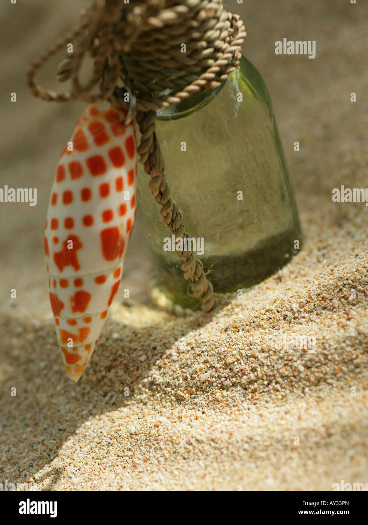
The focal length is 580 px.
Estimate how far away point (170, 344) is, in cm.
13.2
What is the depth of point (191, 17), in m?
0.10
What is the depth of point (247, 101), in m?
0.13
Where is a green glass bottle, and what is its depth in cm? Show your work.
Pixel: (222, 188)
Opposite edges: (199, 306), (241, 58)
Span in the image = sqrt((241 - 199)^2 + (306 - 58)^2) = 252 px
Physical span: about 5.7 cm
Distance = focal length * physical span / span in the image = 580 * 5.7 / 252 = 13.1 cm
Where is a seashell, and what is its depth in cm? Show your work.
Pixel: (88, 230)
Opposite edges: (72, 379), (110, 108)
Span in the image = sqrt((110 - 72)^2 + (379 - 108)^2) = 274 px
Physical span: about 5.2 cm
Distance = focal length * physical span / span in the image = 580 * 5.2 / 274 = 11.0 cm
